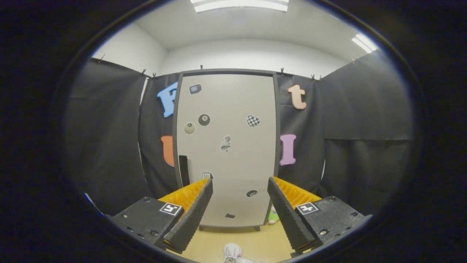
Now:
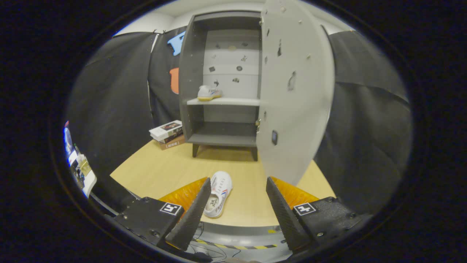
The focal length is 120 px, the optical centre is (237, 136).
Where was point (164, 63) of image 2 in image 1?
[155, 124]
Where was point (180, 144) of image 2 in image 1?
hidden
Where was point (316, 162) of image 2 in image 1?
hidden
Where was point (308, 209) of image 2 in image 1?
on the gripper
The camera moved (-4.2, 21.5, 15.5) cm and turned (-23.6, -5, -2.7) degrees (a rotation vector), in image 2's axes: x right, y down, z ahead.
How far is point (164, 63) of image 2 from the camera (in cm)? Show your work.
Same point in image 1: (155, 124)
Lens distortion: too large to triangulate
Depth ~ 71.4 cm
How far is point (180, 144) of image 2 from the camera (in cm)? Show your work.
Same point in image 1: hidden, so can't triangulate
Depth ~ 76.6 cm
